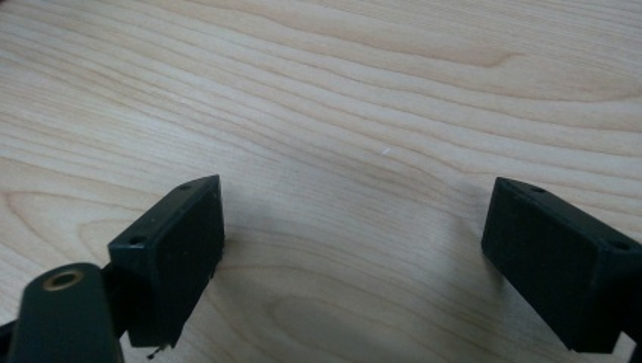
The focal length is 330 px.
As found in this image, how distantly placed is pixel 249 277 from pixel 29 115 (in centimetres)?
11.0

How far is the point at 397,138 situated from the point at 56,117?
13.1cm

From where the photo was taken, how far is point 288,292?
99mm

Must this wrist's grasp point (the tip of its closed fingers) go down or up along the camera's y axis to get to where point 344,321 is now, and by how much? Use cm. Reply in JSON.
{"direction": "down", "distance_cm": 3.4}

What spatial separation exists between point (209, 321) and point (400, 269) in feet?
0.19

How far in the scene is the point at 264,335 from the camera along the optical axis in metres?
0.09

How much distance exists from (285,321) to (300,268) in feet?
0.05

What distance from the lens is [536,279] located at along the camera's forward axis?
0.07 metres

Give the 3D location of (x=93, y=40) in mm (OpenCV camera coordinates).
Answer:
(-101, -63, 146)

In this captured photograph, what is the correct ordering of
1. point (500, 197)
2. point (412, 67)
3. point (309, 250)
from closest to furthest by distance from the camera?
point (500, 197) → point (309, 250) → point (412, 67)

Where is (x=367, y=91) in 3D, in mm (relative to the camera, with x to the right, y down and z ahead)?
(19, -36, 131)

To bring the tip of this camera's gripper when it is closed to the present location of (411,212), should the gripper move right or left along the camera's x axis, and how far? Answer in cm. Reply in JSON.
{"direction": "right", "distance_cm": 2.1}

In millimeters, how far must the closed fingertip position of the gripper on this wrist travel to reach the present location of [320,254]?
21

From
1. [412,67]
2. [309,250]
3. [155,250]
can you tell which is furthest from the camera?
[412,67]

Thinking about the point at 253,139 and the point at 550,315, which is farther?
the point at 253,139

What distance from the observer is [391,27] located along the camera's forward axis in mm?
148

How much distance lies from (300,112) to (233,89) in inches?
1.16

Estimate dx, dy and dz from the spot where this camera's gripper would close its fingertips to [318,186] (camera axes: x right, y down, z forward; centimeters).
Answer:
(-0.9, -0.5, 0.0)

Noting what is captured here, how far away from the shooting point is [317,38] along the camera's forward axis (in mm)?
145

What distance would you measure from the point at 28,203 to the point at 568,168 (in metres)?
0.19

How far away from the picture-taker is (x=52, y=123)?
0.12 metres

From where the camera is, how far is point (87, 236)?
0.348 feet

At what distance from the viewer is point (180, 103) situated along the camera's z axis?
0.422 feet

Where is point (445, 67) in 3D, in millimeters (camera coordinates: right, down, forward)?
(52, -48, 137)

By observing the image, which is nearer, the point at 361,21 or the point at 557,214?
the point at 557,214

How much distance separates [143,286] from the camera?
61 mm

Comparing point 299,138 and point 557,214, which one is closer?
point 557,214
